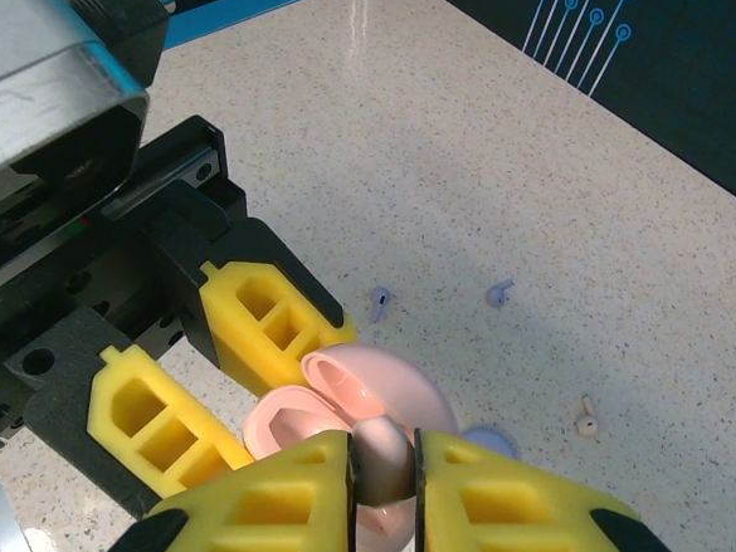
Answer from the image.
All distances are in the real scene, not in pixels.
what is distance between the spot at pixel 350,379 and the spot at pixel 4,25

0.086 meters

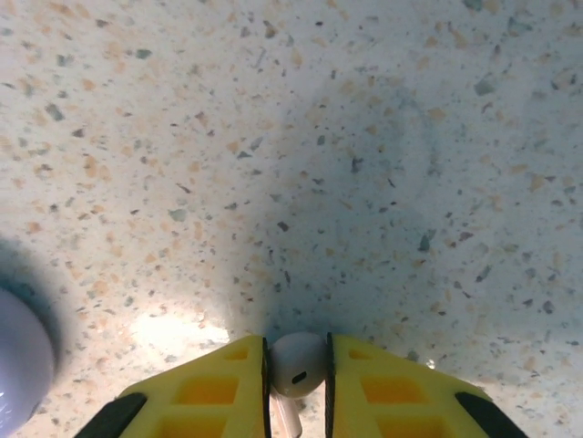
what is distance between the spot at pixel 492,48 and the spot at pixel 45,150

0.110 meters

